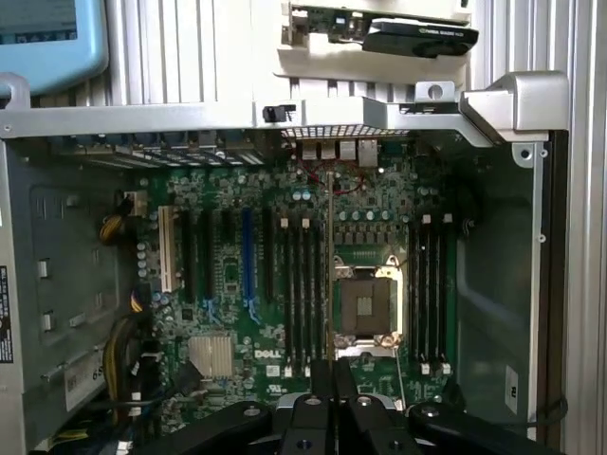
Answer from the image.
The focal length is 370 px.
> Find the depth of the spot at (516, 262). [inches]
10.2
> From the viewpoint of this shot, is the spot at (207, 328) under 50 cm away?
yes
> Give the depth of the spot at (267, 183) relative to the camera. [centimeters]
37.8
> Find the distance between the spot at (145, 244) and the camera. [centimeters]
38.3
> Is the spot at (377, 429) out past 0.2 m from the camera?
no
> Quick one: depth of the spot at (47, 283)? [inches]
10.5
